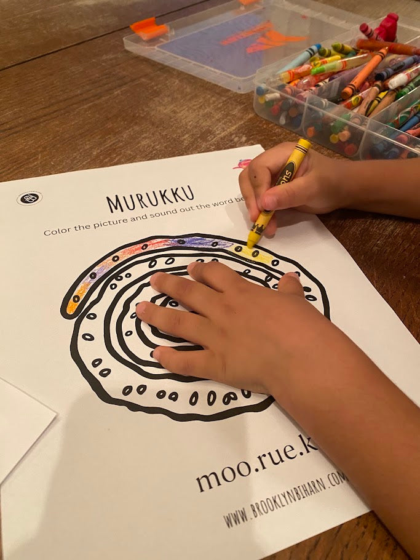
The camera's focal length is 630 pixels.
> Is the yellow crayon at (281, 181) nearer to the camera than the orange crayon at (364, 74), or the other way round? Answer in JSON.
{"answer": "yellow crayon"}
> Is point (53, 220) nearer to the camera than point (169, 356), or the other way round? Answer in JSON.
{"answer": "point (169, 356)"}
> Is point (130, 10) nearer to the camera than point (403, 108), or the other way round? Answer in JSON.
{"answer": "point (403, 108)"}
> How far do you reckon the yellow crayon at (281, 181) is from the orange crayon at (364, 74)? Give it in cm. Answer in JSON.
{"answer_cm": 18.3}
